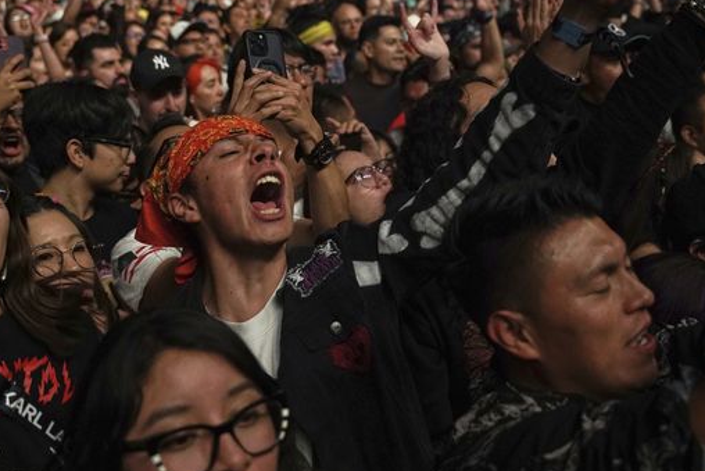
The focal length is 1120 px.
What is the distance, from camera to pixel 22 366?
2.48 metres

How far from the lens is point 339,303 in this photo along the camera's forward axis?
7.86 ft

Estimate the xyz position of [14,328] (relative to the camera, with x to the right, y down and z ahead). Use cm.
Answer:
(-75, 21, 256)

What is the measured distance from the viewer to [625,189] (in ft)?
7.95

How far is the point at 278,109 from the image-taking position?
299 cm

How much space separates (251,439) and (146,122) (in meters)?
4.79

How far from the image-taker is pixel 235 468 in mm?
1707

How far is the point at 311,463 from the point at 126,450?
0.59 metres

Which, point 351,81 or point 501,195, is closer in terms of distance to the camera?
point 501,195

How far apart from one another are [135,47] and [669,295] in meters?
7.98

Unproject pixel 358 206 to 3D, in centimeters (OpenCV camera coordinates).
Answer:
(2, -9, 359)

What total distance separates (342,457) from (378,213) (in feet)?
4.66

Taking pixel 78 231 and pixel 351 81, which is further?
pixel 351 81

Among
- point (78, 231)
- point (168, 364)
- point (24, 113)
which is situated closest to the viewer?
point (168, 364)

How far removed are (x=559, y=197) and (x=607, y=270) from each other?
163 mm

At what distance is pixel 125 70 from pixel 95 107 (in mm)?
3536

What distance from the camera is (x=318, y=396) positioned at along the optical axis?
2.30m

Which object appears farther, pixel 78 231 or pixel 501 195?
pixel 78 231

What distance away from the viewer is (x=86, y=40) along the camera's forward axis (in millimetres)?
7252

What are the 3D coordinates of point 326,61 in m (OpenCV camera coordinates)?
(-0.18, -1.21, 7.77)

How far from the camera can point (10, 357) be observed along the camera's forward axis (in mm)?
2487

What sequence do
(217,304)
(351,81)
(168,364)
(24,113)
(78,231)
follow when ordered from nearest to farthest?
(168,364), (217,304), (78,231), (24,113), (351,81)

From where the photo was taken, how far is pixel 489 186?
7.13ft
